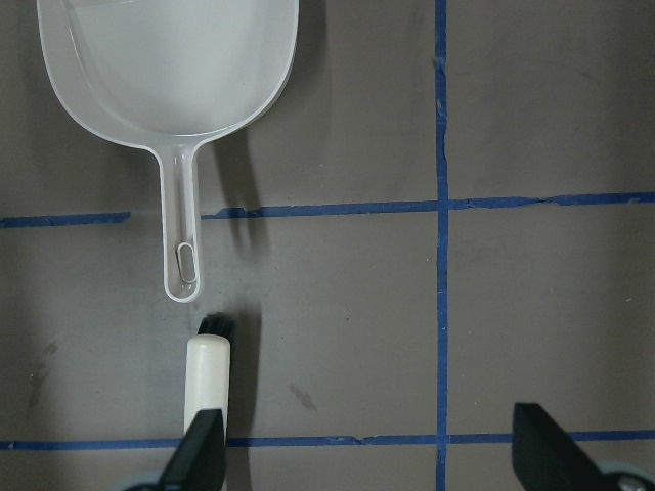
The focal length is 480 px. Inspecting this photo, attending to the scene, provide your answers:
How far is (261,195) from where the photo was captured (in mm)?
468

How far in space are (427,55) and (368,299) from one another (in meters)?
0.239

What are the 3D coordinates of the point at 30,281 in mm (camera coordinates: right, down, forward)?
(-308, 37, 488)

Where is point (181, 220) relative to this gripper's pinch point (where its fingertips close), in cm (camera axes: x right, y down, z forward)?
(-13.5, -7.9, 23.7)

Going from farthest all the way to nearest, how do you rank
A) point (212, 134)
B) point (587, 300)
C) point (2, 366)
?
point (2, 366)
point (587, 300)
point (212, 134)

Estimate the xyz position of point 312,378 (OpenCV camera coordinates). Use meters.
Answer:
(-0.017, 0.136, 0.485)

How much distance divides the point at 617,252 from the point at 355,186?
26.0cm

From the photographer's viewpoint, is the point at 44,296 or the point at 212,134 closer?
the point at 212,134

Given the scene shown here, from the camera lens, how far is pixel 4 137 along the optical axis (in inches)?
18.67

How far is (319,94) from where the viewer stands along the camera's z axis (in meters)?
0.457

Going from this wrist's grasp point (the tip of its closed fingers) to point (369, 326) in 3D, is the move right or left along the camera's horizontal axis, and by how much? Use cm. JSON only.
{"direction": "right", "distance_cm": 2.9}

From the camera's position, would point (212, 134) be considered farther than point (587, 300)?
No

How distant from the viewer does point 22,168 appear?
0.477 meters

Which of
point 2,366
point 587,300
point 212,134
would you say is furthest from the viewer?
point 2,366

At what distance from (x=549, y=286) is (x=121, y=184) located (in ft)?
1.422

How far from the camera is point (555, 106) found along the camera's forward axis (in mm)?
443

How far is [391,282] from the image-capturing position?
47.1 cm

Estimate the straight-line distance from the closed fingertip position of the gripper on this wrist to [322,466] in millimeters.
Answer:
376

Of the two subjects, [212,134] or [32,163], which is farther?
[32,163]

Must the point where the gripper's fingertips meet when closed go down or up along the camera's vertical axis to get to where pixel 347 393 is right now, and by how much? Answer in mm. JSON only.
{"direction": "down", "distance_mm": 93}

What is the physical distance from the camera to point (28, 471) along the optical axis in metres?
0.509

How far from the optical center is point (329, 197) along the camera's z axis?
0.466m

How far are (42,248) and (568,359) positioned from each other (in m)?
0.541

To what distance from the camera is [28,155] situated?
47.5 centimetres

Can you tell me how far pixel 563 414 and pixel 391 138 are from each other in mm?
325

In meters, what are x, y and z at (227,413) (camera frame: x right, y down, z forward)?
(-0.105, 0.174, 0.493)

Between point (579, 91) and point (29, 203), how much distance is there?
54.6cm
